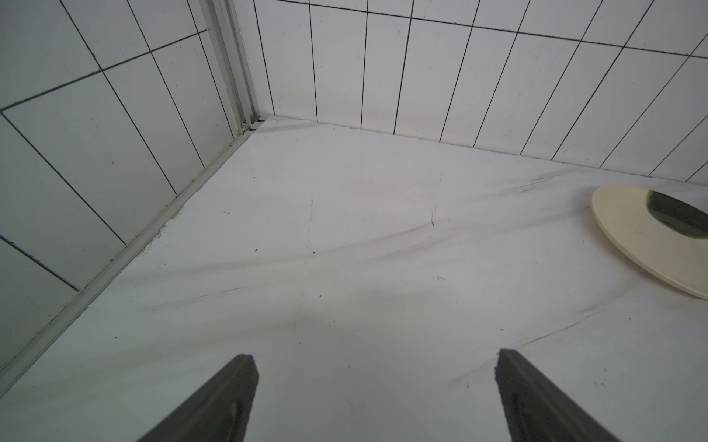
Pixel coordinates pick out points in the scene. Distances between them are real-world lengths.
Query: Pixel (624, 70) is how far from pixel (490, 126)? Answer in a sentence.
Result: A string stretched from pixel (490, 126) to pixel (624, 70) would measure 6.3 in.
Query: Give me the range from the camera to pixel (561, 378). Answer in a sentence.
Result: The distance between the lens and pixel (561, 378) is 6.8 in.
Query: Is distance camera to pixel (417, 266) smaller than 20 in?
Result: Yes.
Query: Estimate the camera's range to pixel (232, 113). Answer in a sentence.
Result: Relative to the camera, pixel (232, 113) sits at a depth of 16.4 in.
Query: What depth does the camera see pixel (624, 70) at? Answer in a sentence.
Result: Along the camera's viewing axis, pixel (624, 70) is 12.6 in out.
Query: What's the distance from my viewpoint to pixel (472, 374)? Answer in a sentence.
Result: The distance between the lens and pixel (472, 374) is 6.7 in.
Query: I'd like the distance from the camera to pixel (547, 198). Answer in a sentence.
Result: The depth of pixel (547, 198) is 12.0 in.
